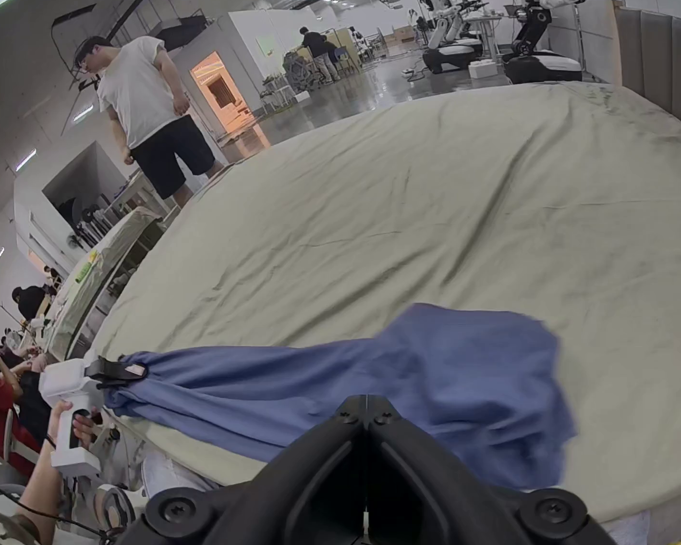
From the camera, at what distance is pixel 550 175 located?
0.350 meters

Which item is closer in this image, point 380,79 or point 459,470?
point 459,470

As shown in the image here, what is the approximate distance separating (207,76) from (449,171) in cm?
859.4

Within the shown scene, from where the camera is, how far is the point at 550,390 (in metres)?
0.158

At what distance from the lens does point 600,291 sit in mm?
207

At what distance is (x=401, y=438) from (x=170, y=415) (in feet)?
1.327

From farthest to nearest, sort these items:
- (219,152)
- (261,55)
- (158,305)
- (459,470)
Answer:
(261,55) → (219,152) → (158,305) → (459,470)

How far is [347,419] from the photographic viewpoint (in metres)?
0.087

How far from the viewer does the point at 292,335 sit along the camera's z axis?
0.349 meters

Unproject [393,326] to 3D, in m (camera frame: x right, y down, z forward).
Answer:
(0.056, 0.057, 0.283)

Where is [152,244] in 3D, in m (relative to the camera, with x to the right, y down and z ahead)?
(-1.372, -0.214, 1.705)

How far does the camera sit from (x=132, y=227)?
153.3 centimetres

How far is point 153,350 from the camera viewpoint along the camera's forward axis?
1.551 feet

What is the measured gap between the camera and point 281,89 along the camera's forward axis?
18.127 ft

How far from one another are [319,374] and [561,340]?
251 mm

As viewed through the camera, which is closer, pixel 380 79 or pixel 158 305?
pixel 158 305

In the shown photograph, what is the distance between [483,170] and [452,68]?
381.8 cm

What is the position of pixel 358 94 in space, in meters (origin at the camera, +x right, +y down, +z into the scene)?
(0.220, -2.731, 3.647)

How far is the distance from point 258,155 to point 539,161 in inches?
43.71

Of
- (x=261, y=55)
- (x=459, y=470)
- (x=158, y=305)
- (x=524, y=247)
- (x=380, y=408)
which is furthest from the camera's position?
(x=261, y=55)

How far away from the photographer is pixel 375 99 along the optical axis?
9.984 ft

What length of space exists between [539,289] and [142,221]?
2154 millimetres

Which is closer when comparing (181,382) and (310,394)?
(310,394)
